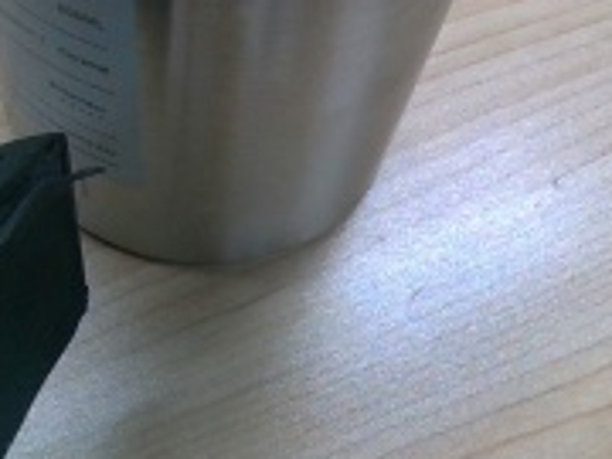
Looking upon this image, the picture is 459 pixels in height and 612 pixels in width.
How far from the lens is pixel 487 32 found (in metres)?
0.203

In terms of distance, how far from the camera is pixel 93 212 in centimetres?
14.6

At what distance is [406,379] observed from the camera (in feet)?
0.499

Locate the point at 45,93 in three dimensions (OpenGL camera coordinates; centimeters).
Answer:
(-4.1, 2.2, -11.8)

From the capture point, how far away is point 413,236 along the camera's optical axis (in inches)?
6.63

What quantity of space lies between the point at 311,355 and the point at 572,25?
12.8 centimetres

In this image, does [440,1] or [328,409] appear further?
[328,409]

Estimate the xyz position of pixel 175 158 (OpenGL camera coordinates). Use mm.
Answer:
(-22, 12, -124)

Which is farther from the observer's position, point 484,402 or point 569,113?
point 569,113

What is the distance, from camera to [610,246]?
17.5 centimetres

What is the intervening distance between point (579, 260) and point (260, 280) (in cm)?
7.5

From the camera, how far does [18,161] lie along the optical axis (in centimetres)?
9.0

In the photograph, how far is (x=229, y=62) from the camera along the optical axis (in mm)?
105

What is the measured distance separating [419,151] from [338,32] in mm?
79

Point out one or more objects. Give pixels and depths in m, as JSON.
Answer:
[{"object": "tumbler", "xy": [287, 1], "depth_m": 0.097}]

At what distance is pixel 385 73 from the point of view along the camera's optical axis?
0.121m

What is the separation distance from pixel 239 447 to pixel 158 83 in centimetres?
7.1

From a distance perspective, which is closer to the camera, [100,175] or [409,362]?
[100,175]
